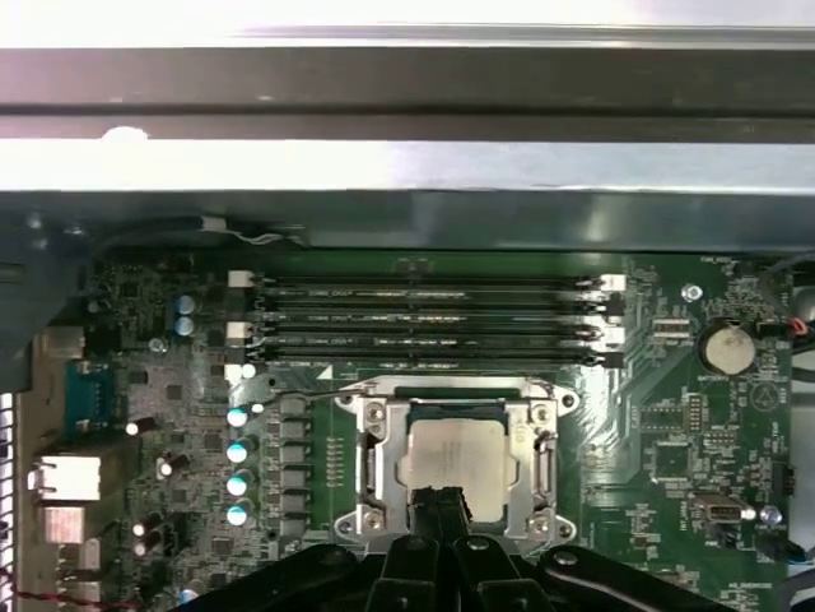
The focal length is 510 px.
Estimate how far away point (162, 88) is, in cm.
6.5
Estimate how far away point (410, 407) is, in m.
0.21
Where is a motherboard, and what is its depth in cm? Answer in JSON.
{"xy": [268, 394], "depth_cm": 21.6}
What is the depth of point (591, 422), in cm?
21.5
